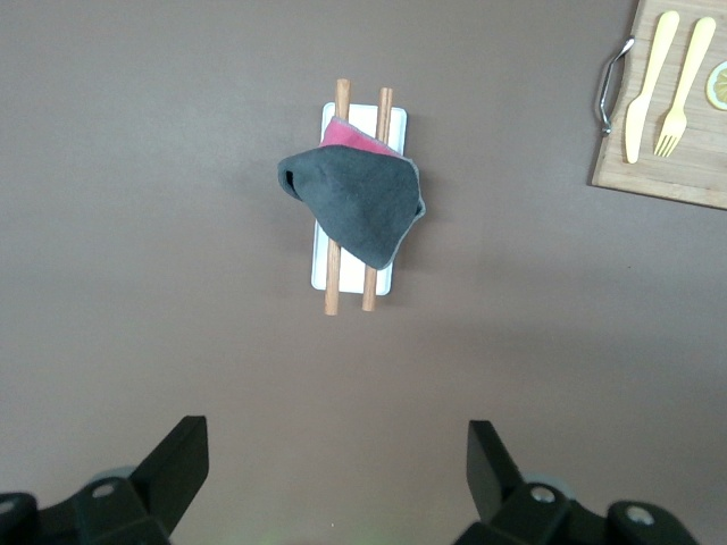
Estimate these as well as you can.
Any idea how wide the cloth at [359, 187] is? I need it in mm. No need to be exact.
That'd be about 140 mm.
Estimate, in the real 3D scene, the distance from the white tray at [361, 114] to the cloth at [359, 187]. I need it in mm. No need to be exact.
They're about 166 mm apart.
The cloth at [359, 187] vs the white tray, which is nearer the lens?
The closer one is the cloth.
